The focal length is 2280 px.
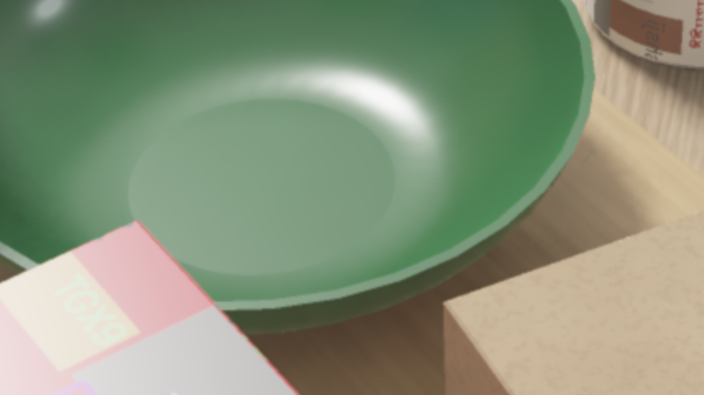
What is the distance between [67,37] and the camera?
68.4cm

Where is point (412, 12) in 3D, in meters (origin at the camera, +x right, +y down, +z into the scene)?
(0.018, -0.056, 0.690)

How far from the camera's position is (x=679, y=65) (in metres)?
0.69

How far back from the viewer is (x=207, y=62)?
2.282 ft

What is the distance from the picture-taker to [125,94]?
68.5 cm

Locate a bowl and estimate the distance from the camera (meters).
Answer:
(261, 95), 0.687 meters

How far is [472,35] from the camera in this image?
67.7 centimetres

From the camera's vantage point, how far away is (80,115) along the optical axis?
67.6 cm

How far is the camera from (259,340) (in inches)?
24.21

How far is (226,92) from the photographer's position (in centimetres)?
68.9
